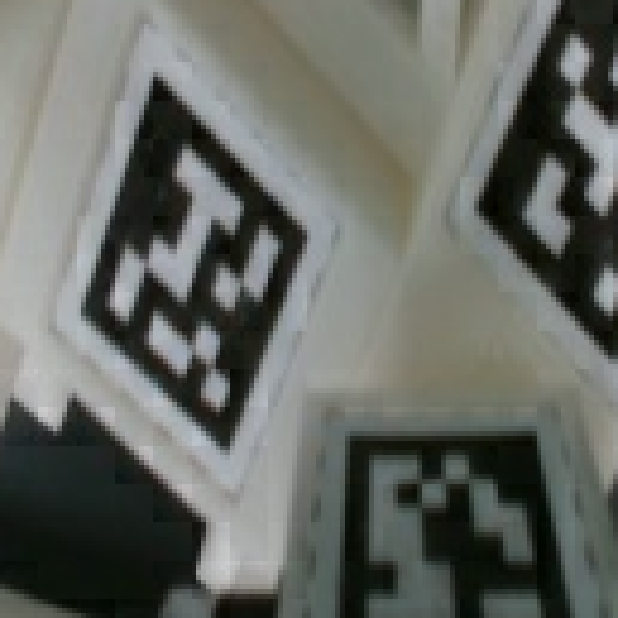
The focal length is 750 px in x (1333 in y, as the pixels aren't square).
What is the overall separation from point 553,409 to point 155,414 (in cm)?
5.4

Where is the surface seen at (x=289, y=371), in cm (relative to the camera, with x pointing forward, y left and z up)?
(10.3, 0.3, -0.5)

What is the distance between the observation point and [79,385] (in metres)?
0.108

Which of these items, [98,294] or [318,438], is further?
[98,294]

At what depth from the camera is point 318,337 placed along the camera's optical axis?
0.333ft

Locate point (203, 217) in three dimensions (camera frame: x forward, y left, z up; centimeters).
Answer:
(10.0, 1.4, 0.7)

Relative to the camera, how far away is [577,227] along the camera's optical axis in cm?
9.2

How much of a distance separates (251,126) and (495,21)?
1.23 inches

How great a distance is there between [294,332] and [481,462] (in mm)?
32

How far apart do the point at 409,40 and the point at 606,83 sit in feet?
0.085

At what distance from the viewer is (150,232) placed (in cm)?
10.1

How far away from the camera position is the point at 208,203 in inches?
3.91

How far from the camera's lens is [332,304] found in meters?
0.100

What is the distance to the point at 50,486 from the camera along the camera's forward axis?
0.221 m

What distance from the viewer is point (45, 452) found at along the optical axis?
218mm

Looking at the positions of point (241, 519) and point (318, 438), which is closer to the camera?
point (318, 438)

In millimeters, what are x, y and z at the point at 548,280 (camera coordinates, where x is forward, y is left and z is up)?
(94, -31, 2)

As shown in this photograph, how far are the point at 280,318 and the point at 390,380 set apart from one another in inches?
0.61

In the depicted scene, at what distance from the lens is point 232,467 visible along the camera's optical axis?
0.108 m

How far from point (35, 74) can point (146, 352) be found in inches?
0.96
